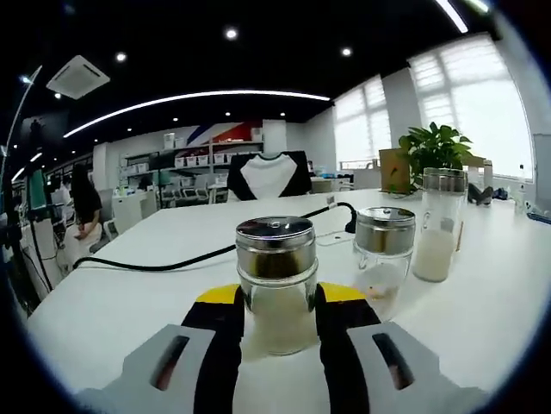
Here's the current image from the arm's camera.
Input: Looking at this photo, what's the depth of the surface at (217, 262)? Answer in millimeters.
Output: The depth is 237 millimeters.
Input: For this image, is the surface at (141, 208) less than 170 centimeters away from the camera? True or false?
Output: False.
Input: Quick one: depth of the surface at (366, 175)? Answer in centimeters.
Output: 183.0 centimeters, roughly.
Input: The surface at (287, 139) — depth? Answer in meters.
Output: Around 5.110 meters.
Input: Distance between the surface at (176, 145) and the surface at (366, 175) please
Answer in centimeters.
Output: My estimate is 459.8 centimeters.
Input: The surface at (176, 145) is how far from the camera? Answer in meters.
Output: Roughly 4.113 meters from the viewpoint.
